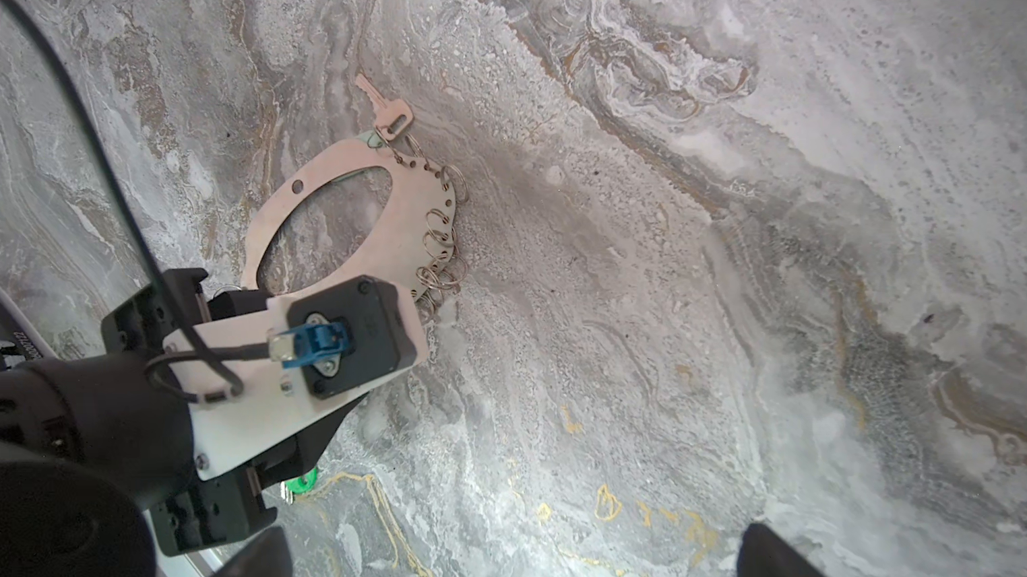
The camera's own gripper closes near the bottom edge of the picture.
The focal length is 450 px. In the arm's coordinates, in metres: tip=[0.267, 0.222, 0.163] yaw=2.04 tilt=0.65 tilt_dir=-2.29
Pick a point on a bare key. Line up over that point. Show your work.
Bare key: at (391, 112)
Where the gripper would land: (584, 432)
Offset right in the image: about -0.118 m
Offset up in the image: about 0.182 m
Image right, in the arm's axes = (cos(yaw), sin(yaw)) = (cos(2.04), sin(2.04)) = (-0.452, 0.892)
Image up, in the arm's axes = (-sin(yaw), cos(yaw)) = (-0.892, -0.452)
Move = offset right * image right + offset up * image up = -0.118 * (-0.452, 0.892) + 0.182 * (-0.892, -0.452) = (-0.109, -0.188) m
New position = tip + move = (0.267, 0.222) + (-0.109, -0.188) = (0.158, 0.034) m
Length of the move = sqrt((-0.109)^2 + (-0.188)^2) = 0.217 m
Already lined up (within 0.02 m)? 0.217 >= 0.02, so no
